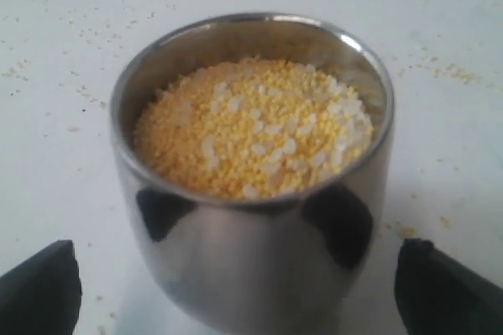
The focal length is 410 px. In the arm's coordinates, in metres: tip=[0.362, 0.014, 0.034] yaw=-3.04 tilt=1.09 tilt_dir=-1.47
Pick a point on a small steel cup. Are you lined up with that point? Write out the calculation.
Small steel cup: pixel (257, 269)
Where the gripper would land if lowered vertically: (239, 268)
Error right in the image: about 0.004 m
Error up in the image: about -0.013 m
Image right, in the arm's axes = (cos(yaw), sin(yaw)) = (cos(-3.04), sin(-3.04)) = (-0.995, -0.101)
Image up, in the arm's axes = (-sin(yaw), cos(yaw)) = (0.101, -0.995)
Move = error right * image right + error up * image up = 0.004 * (-0.995, -0.101) + (-0.013) * (0.101, -0.995) = (-0.005, 0.013) m
New position = tip + move = (0.362, 0.014) + (-0.005, 0.013) = (0.357, 0.027) m
Length of the move = sqrt((-0.005)^2 + 0.013^2) = 0.014 m
Lined up (within 0.02 m)? 0.014 < 0.02, so yes
